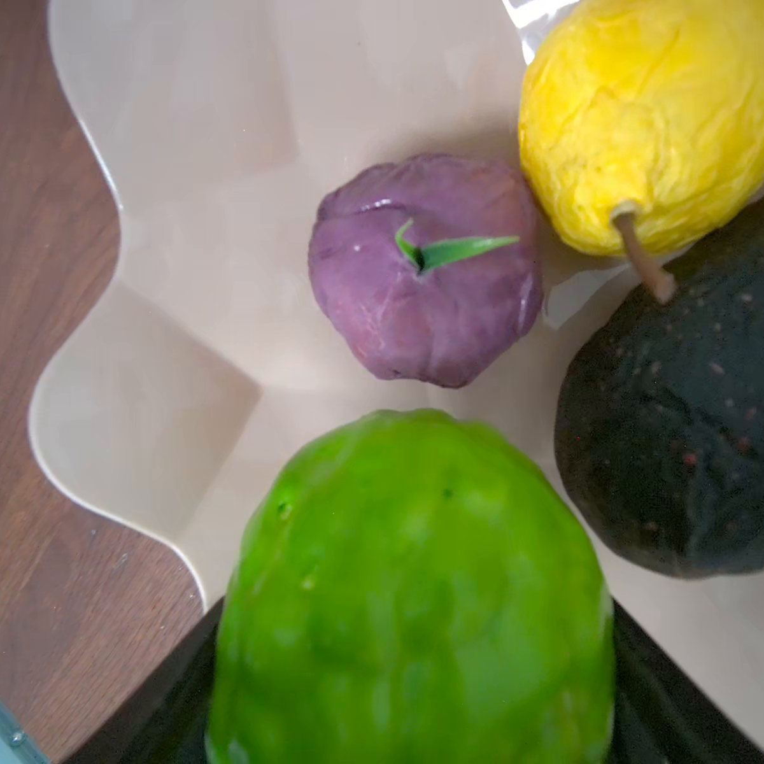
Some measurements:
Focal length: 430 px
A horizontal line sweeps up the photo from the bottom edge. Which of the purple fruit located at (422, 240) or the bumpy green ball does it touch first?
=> the bumpy green ball
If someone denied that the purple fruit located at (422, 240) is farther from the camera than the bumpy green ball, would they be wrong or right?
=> wrong
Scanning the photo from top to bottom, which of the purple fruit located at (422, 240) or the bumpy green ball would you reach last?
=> the bumpy green ball
